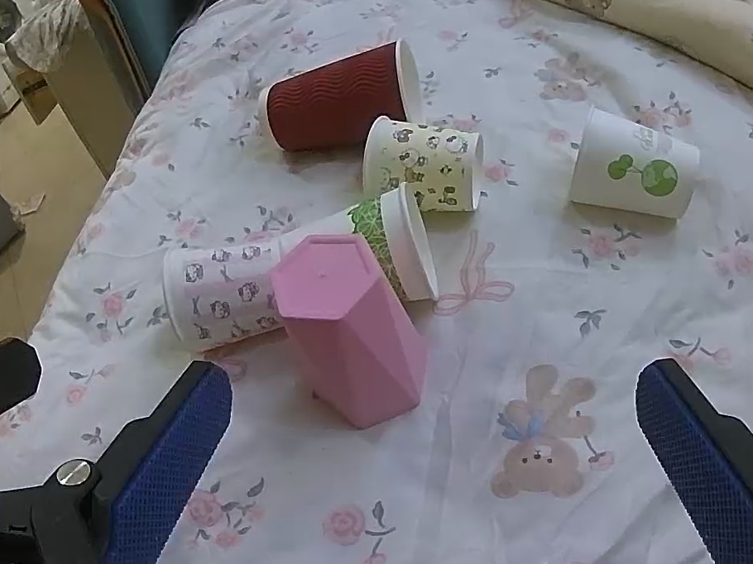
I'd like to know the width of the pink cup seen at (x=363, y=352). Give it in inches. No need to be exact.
Around 2 inches
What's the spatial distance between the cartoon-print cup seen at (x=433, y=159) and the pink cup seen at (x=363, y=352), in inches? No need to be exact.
Around 6 inches
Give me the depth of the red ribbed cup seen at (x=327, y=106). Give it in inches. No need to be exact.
Around 15 inches
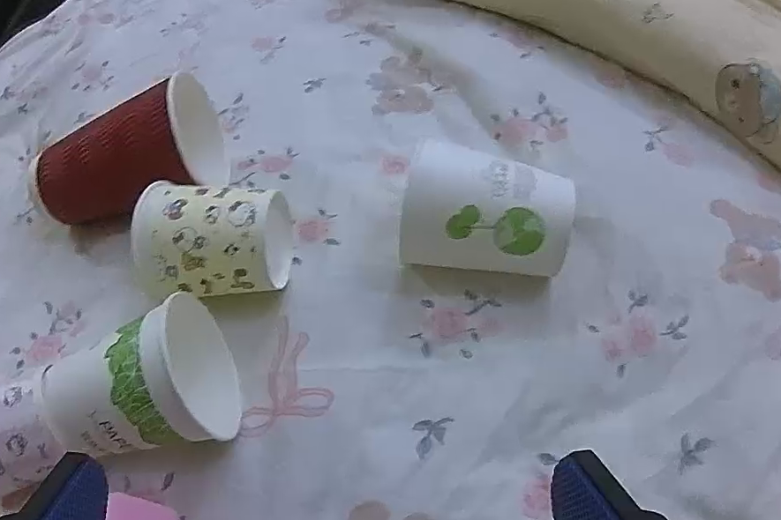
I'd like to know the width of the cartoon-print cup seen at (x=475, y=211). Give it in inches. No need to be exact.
Around 2 inches
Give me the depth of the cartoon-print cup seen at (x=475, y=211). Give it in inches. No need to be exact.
Around 10 inches
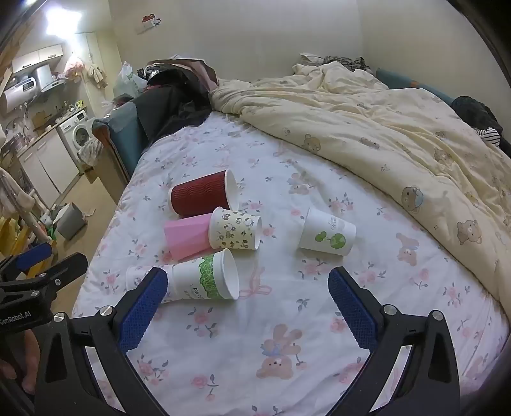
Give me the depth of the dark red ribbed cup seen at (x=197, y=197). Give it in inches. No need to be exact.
Around 14 inches
